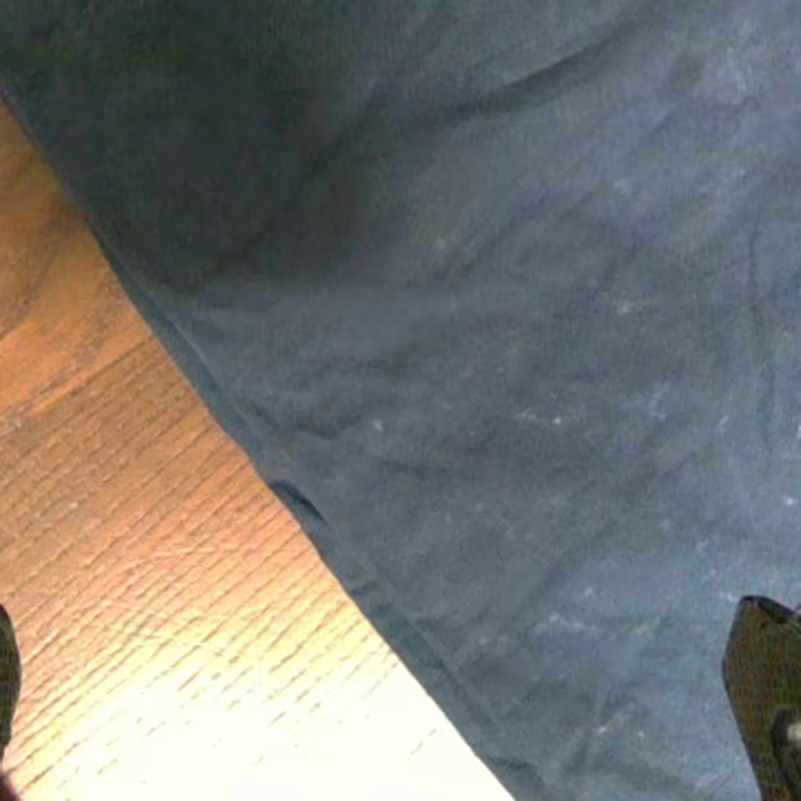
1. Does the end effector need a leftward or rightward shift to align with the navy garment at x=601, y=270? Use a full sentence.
Horizontally, the navy garment at x=601, y=270 is offset from the gripper to the right.
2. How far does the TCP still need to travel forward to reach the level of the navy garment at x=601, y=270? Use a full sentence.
The forward offset of the navy garment at x=601, y=270 from the gripper's fingertips along the gripper's axis is 14 cm.
